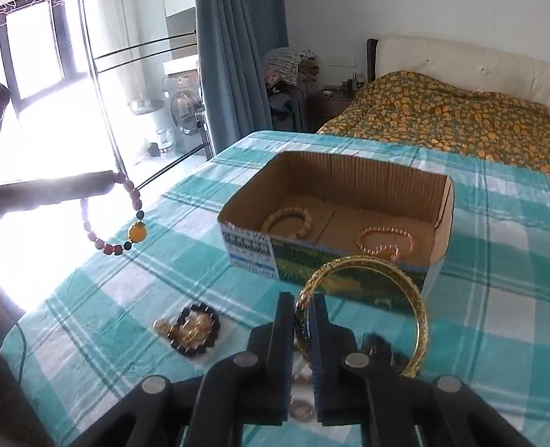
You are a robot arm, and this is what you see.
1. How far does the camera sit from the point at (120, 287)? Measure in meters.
0.424 meters
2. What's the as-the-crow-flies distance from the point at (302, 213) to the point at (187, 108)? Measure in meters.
2.301 meters
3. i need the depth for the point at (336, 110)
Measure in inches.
91.9 inches
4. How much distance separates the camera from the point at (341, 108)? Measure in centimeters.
228.6 centimeters
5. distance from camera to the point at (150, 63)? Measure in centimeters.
264.3 centimeters
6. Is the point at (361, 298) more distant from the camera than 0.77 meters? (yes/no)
No
